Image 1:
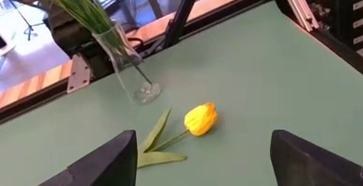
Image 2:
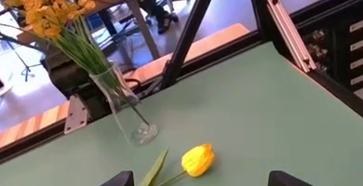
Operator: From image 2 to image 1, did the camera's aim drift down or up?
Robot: down
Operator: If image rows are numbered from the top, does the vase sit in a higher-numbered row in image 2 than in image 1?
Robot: yes
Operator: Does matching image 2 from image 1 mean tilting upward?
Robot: yes
